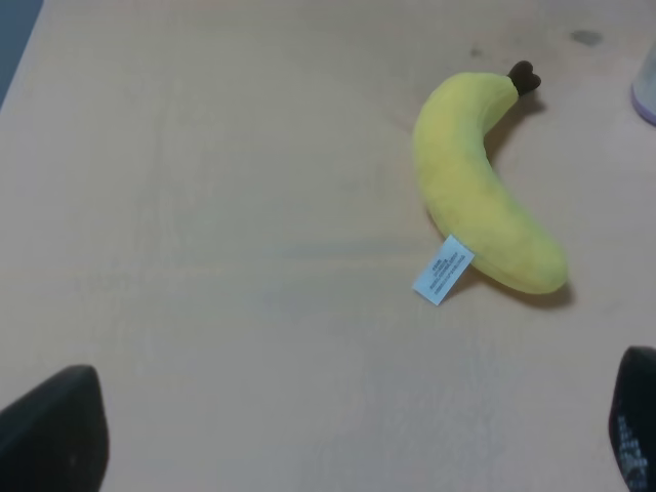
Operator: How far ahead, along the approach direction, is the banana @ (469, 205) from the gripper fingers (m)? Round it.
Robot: 0.25
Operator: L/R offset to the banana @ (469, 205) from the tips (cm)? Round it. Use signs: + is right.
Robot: +8
